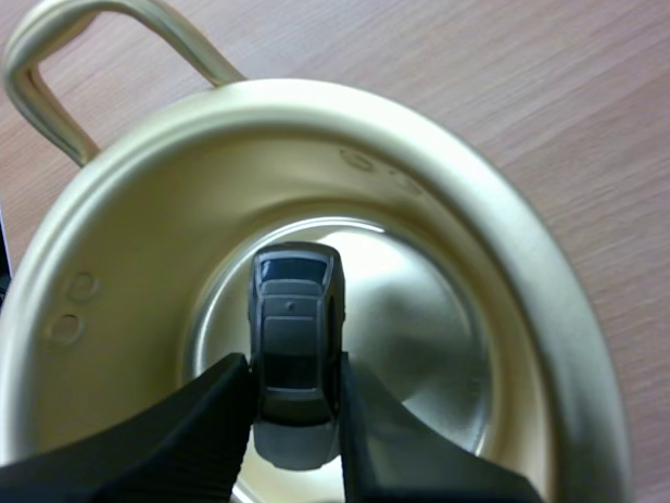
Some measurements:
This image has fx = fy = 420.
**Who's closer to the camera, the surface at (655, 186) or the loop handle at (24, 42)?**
The loop handle at (24, 42), by the look of it.

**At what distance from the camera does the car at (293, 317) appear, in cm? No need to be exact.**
Depth: 10cm.

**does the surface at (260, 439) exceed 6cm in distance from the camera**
yep

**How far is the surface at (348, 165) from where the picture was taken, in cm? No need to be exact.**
Estimated at 12cm.

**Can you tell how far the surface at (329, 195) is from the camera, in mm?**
Roughly 152mm.

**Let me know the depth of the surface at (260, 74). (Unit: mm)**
Around 190mm.

